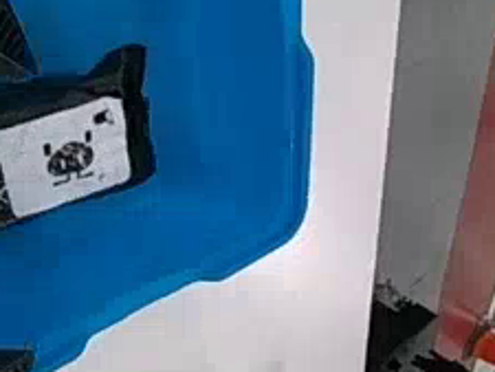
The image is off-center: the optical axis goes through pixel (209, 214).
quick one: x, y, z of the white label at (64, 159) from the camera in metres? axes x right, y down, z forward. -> (-0.073, -0.027, 0.239)
